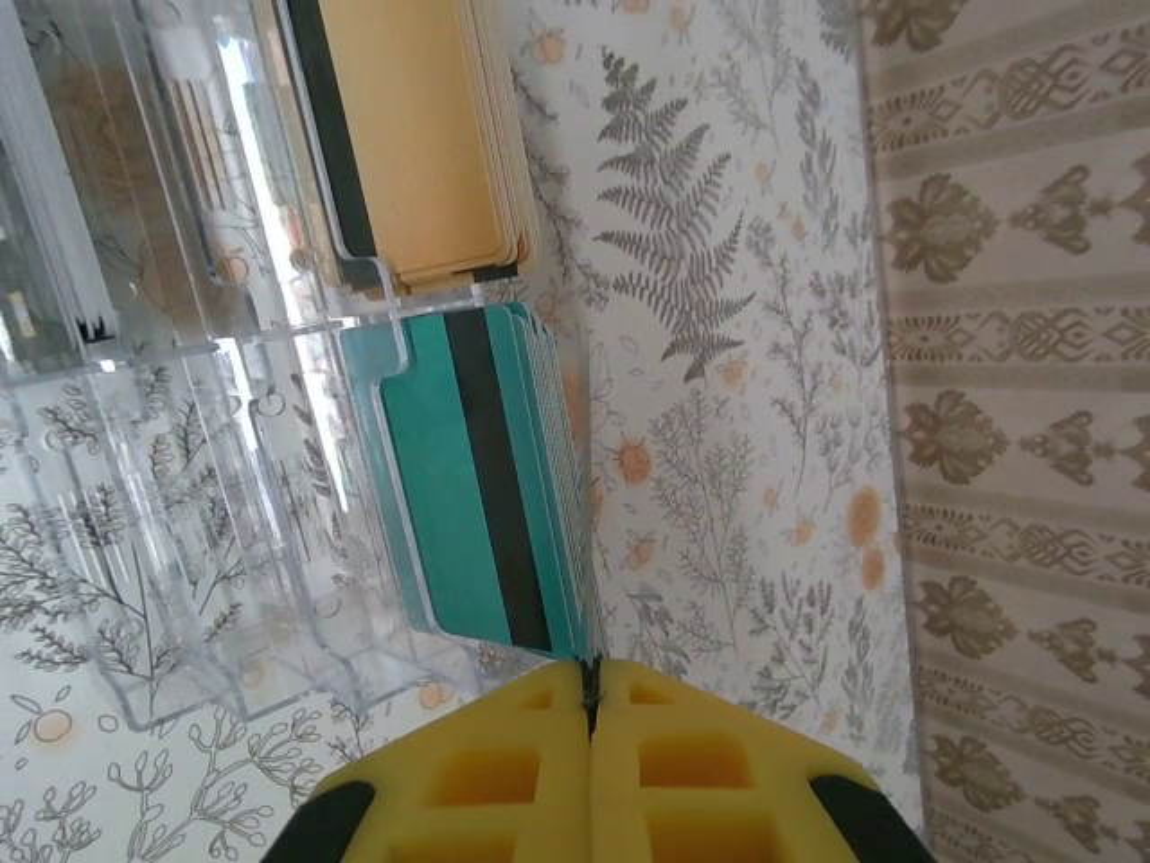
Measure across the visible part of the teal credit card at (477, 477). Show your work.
Physical span ≈ 8.1 cm
Edges: (442, 313), (514, 645)
Span in pixels = √((514 − 442)² + (645 − 313)²) = 340 px
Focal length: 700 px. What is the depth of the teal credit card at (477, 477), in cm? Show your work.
Depth = focal length × physical span ÷ span in pixels = 700 × 8.1 ÷ 340 = 16.7 cm
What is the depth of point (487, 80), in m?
0.14
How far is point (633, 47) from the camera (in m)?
0.32
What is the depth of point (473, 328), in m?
0.15
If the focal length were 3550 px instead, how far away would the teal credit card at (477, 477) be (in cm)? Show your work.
Depth = focal length × physical span ÷ span in pixels = 3550 × 8.1 ÷ 340 = 84.6 cm
